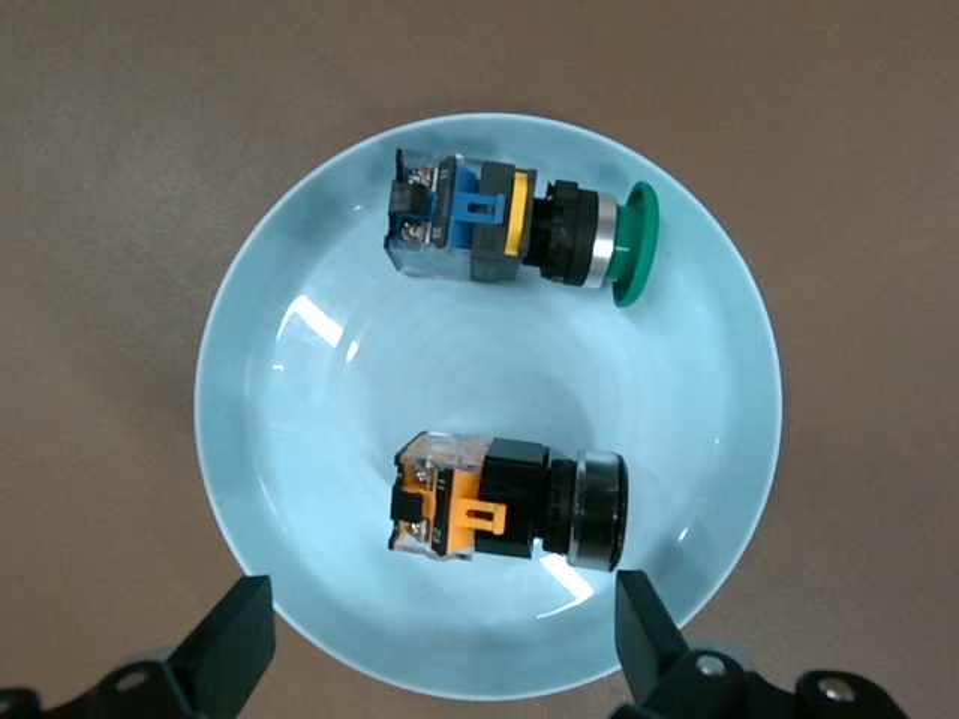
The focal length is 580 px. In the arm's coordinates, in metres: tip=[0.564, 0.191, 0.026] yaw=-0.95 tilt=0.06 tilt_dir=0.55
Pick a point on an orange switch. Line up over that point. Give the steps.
Orange switch: at (502, 504)
Spot straight below the gripper: (454, 542)
Error right in the image ≈ 0.016 m
Error up in the image ≈ 0.023 m
Image right, in the arm's axes = (cos(yaw), sin(yaw)) = (cos(-0.95), sin(-0.95)) = (0.582, -0.813)
Image up, in the arm's axes = (-sin(yaw), cos(yaw)) = (0.813, 0.582)
Move = error right × image right + error up × image up = 0.016 × (0.582, -0.813) + 0.023 × (0.813, 0.582) = (0.028, 0.000) m
Goal = tip + move = (0.564, 0.191) + (0.028, 0.000) = (0.592, 0.191) m
Length of the move = √(0.028² + 0.000²) = 0.028 m
Lined up already (within 0.02 m)? 0.028 ≥ 0.02, so no
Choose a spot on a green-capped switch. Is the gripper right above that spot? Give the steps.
Green-capped switch: at (517, 237)
Spot straight below the gripper: (454, 542)
Error right in the image ≈ 0.022 m
Error up in the image ≈ 0.098 m
Image right, in the arm's axes = (cos(yaw), sin(yaw)) = (cos(-0.95), sin(-0.95)) = (0.582, -0.813)
Image up, in the arm's axes = (-sin(yaw), cos(yaw)) = (0.813, 0.582)
Move = error right × image right + error up × image up = 0.022 × (0.582, -0.813) + 0.098 × (0.813, 0.582) = (0.092, 0.039) m
Goal = tip + move = (0.564, 0.191) + (0.092, 0.039) = (0.656, 0.230) m
Length of the move = √(0.092² + 0.039²) = 0.100 m
Lined up (within 0.02 m)? 0.100 ≥ 0.02, so no
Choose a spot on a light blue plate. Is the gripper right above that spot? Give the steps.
Light blue plate: at (313, 450)
Spot straight below the gripper: (454, 542)
Error right in the image ≈ -0.046 m
Error up in the image ≈ 0.033 m
Image right, in the arm's axes = (cos(yaw), sin(yaw)) = (cos(-0.95), sin(-0.95)) = (0.582, -0.813)
Image up, in the arm's axes = (-sin(yaw), cos(yaw)) = (0.813, 0.582)
Move = error right × image right + error up × image up = -0.046 × (0.582, -0.813) + 0.033 × (0.813, 0.582) = (0.000, 0.057) m
Goal = tip + move = (0.564, 0.191) + (0.000, 0.057) = (0.564, 0.248) m
Length of the move = √(0.000² + 0.057²) = 0.057 m
Lined up (within 0.02 m)? 0.057 ≥ 0.02, so no
